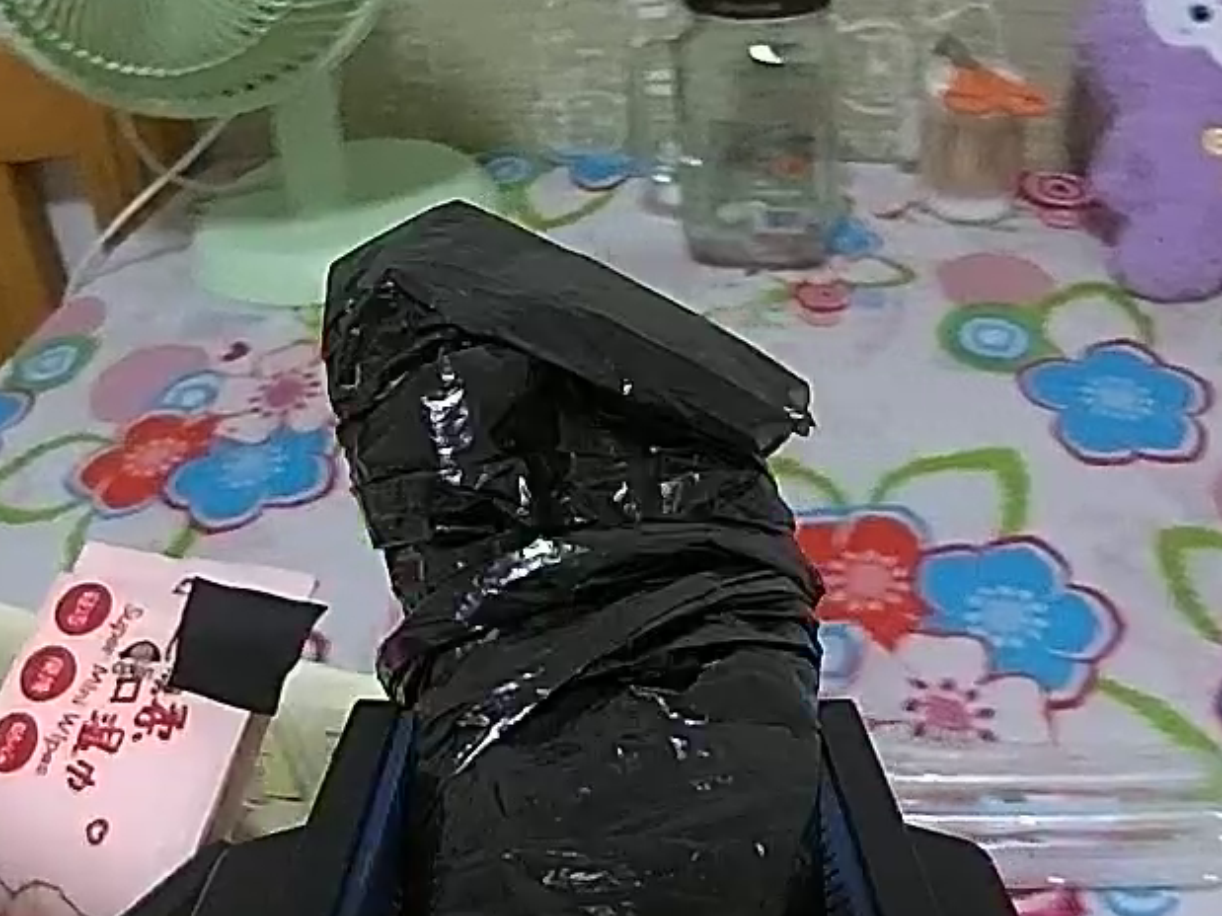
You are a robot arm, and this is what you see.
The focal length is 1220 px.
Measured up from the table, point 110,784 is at 0.176 metres.
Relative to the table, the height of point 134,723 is 0.179 metres.
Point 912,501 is 0.000 metres above the table.
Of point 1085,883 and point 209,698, point 1085,883 is lower.
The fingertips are 0.180 metres off the table.
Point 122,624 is 0.182 metres above the table.
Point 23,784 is 0.175 metres above the table.
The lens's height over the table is 0.285 metres.
